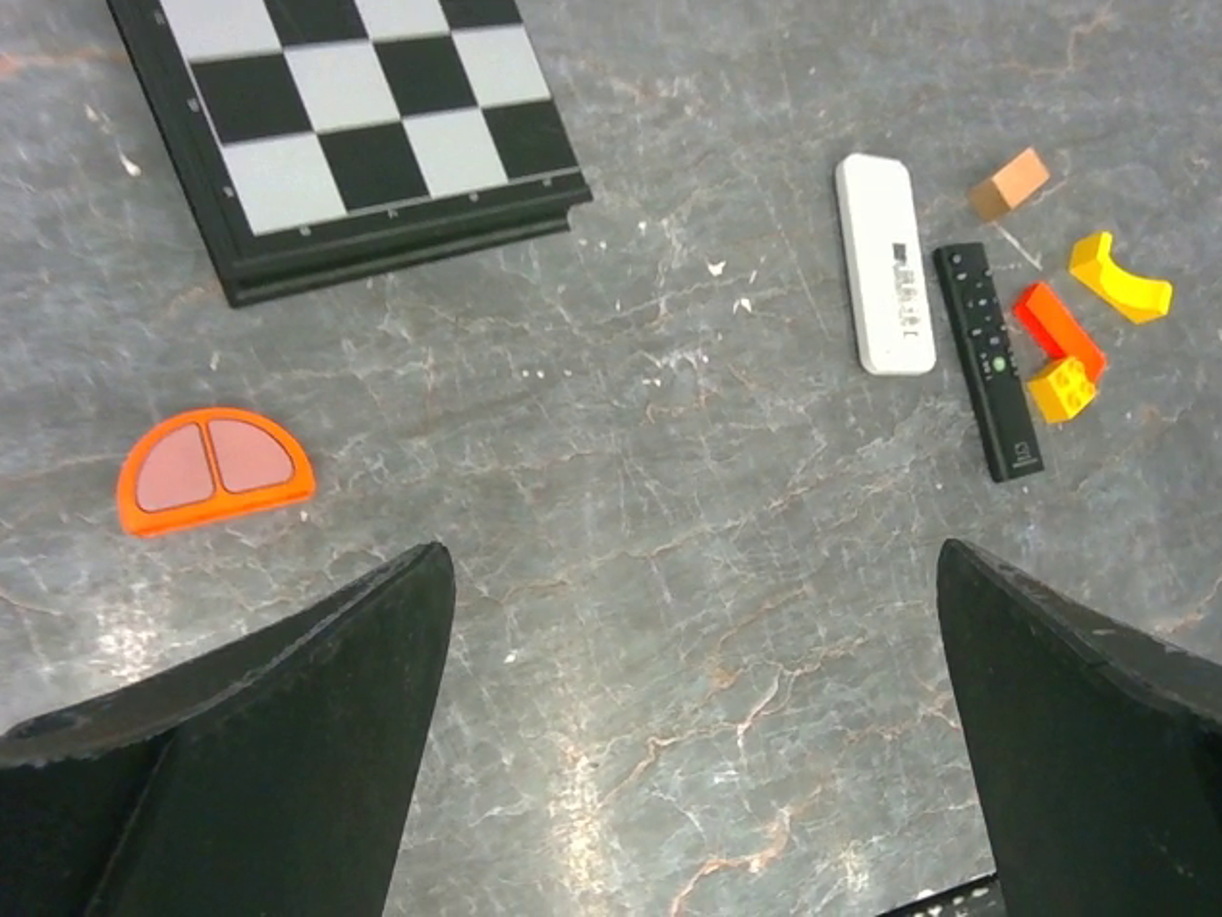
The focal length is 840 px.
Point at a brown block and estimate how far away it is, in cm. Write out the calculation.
Location: (1012, 184)
Edge pixels: (977, 211), (1042, 162)
Apparent size = √((1042 - 977)² + (211 - 162)²) = 81 px
Physical size ≈ 5.5 cm
Depth = focal length × physical size / apparent size = 840 × 5.5 / 81 = 57.0 cm
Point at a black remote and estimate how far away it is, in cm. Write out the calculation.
Location: (960, 259)
Edge pixels: (957, 245), (1019, 478)
Apparent size = √((1019 - 957)² + (478 - 245)²) = 241 px
Physical size ≈ 15.0 cm
Depth = focal length × physical size / apparent size = 840 × 15.0 / 241 = 52.3 cm
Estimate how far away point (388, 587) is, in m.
0.118
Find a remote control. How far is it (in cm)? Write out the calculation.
Location: (875, 184)
Edge pixels: (868, 154), (900, 372)
Apparent size = √((900 - 868)² + (372 - 154)²) = 220 px
Physical size ≈ 13.2 cm
Depth = focal length × physical size / apparent size = 840 × 13.2 / 220 = 50.4 cm
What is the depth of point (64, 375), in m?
0.313
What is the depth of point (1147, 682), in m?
0.083
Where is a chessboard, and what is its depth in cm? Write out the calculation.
Location: (352, 105)
Edge pixels: (168, 149), (537, 63)
Apparent size = √((537 - 168)² + (149 - 63)²) = 379 px
Physical size ≈ 15.6 cm
Depth = focal length × physical size / apparent size = 840 × 15.6 / 379 = 34.6 cm
